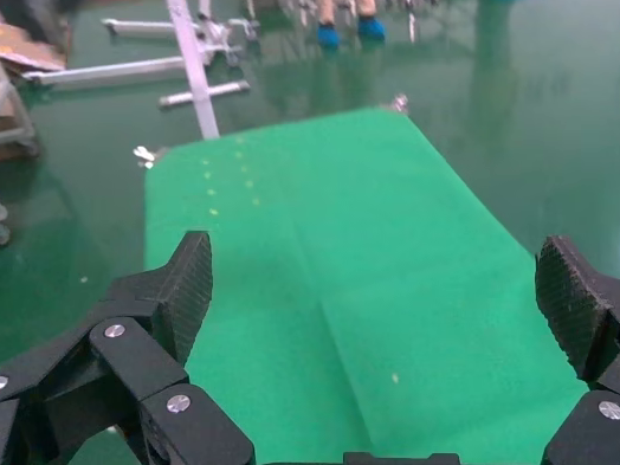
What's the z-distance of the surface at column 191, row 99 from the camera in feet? 9.0
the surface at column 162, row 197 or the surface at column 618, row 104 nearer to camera surface at column 162, row 197
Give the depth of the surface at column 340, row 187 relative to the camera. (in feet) 3.2
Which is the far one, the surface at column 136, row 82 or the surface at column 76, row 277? surface at column 136, row 82
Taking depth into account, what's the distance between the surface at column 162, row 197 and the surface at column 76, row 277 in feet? 3.1
